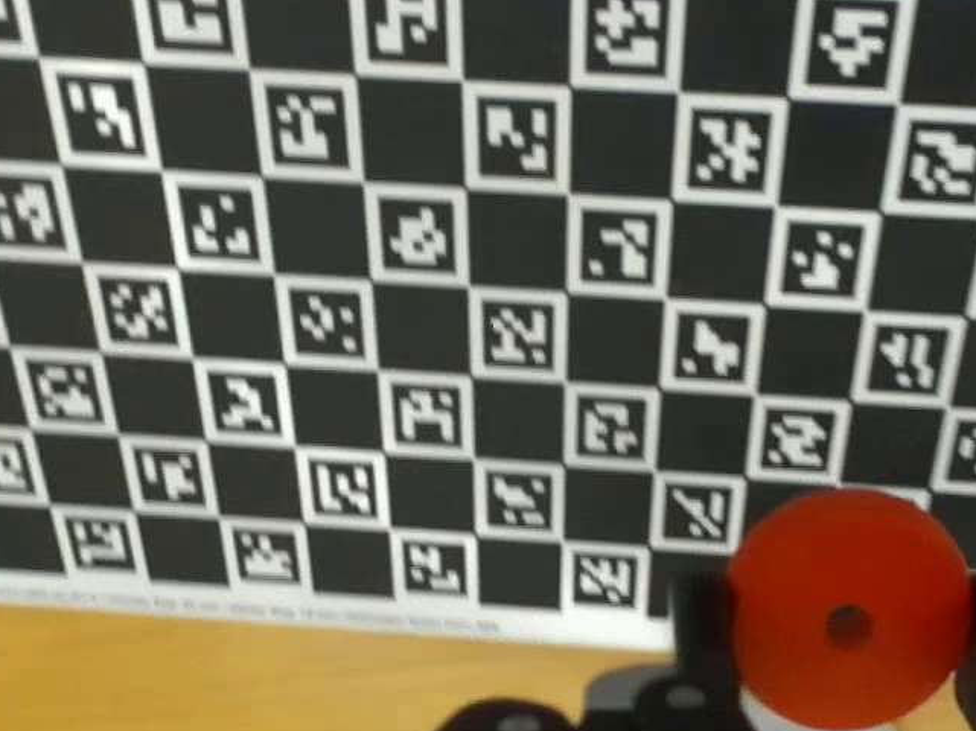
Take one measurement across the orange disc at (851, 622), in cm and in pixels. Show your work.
True size ~ 3.6 cm
Opposite edges: (842, 491), (860, 728)
Apparent size = sqrt((860 - 842)**2 + (728 - 491)**2) = 238 px
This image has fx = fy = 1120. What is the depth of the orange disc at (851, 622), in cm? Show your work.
Distance from the camera = focal length * true size / apparent size = 1120 * 3.6 / 238 = 16.9 cm
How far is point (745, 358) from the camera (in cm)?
22.9
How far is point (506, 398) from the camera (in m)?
0.237
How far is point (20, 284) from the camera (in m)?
0.232
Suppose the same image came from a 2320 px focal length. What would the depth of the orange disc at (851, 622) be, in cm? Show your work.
Distance from the camera = focal length * true size / apparent size = 2320 * 3.6 / 238 = 35.1 cm
